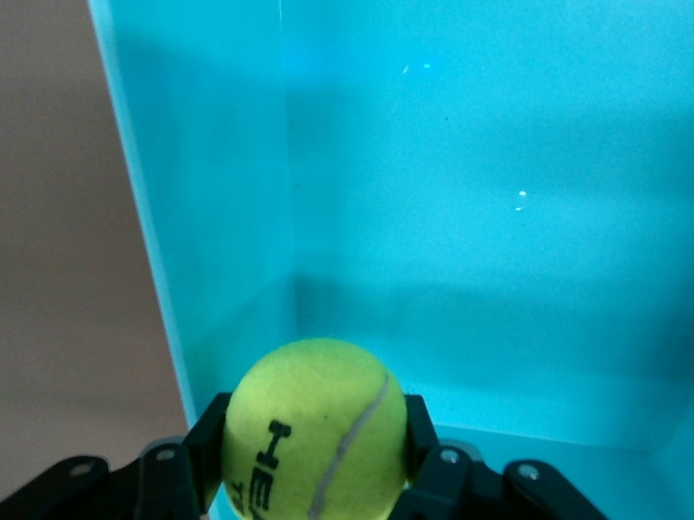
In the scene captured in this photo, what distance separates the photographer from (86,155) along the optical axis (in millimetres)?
224

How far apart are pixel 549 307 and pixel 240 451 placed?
17.6 centimetres

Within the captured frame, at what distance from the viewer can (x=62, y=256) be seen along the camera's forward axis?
0.258 metres

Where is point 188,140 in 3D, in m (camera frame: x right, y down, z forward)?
(-0.051, -0.039, 0.133)

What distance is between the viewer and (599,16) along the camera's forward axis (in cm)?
16.5

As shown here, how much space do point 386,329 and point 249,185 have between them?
12.1 centimetres

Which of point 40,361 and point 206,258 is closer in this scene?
point 206,258

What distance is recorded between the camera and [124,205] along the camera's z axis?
235mm

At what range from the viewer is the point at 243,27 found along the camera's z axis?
0.507 ft

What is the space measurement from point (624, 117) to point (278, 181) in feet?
0.513

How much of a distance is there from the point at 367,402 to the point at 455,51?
5.80 inches

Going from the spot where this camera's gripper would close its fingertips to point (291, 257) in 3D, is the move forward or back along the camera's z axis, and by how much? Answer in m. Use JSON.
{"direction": "forward", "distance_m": 0.069}

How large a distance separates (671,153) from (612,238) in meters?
0.044

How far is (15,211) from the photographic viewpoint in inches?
9.77

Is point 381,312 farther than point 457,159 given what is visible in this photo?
Yes

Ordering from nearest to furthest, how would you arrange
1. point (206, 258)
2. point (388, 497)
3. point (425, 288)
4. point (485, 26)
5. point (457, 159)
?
point (388, 497) → point (206, 258) → point (485, 26) → point (457, 159) → point (425, 288)

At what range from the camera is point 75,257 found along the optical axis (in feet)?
0.843

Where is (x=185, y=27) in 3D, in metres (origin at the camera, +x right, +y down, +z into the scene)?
(-0.049, -0.070, 0.123)

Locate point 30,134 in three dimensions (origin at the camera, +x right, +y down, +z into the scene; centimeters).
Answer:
(-17.2, -6.8, 22.4)

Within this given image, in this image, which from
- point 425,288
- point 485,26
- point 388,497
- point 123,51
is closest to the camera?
point 123,51

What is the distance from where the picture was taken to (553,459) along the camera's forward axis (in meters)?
0.251

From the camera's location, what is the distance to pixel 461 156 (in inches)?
7.77

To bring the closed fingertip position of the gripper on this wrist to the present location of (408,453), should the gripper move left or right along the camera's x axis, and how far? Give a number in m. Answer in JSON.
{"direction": "right", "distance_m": 0.030}

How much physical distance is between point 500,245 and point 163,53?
17.0cm

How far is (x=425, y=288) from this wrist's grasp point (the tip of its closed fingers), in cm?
9.8

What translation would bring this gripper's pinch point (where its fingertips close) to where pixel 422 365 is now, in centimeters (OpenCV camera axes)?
(5.5, 0.4, 9.3)

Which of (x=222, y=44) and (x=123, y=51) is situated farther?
(x=222, y=44)
